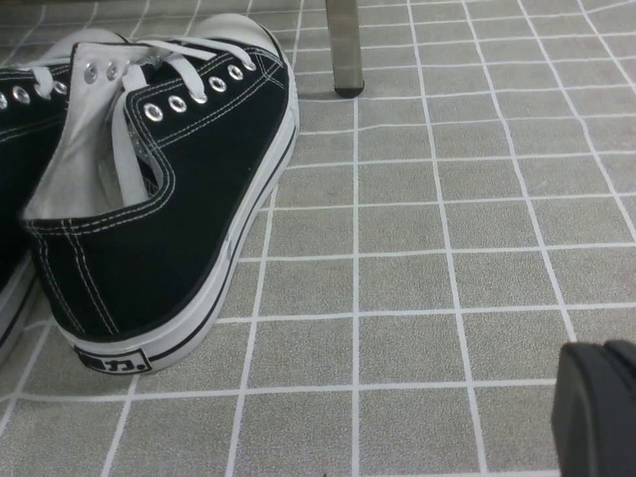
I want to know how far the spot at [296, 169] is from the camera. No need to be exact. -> 37 centimetres
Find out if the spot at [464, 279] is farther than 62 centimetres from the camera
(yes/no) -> No
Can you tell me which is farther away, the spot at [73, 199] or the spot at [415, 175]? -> The spot at [415, 175]
